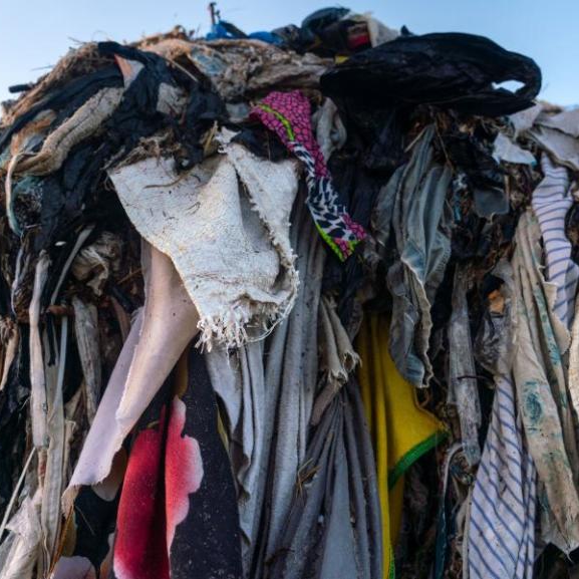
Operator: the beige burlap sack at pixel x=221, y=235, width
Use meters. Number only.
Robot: 0.36
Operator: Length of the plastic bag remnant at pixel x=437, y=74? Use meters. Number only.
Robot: 0.46
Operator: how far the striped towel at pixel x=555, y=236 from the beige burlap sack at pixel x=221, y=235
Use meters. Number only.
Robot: 0.72
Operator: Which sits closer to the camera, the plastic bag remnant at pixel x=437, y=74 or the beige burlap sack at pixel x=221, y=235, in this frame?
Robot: beige burlap sack
